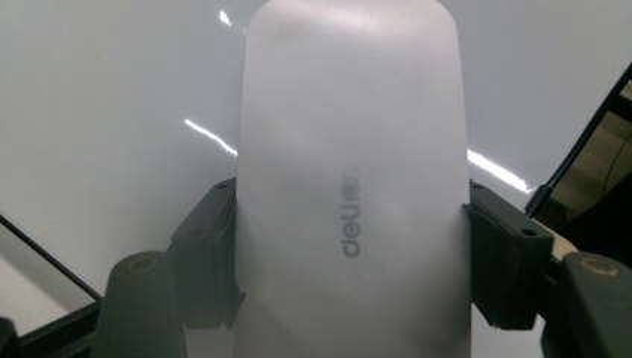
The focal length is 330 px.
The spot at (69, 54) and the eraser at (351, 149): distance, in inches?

6.2in

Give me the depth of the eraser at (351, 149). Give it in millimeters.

78mm

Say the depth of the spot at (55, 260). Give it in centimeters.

15.1cm

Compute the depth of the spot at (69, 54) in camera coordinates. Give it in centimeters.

15.4cm

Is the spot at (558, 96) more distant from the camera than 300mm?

nope

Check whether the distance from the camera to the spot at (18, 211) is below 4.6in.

nope

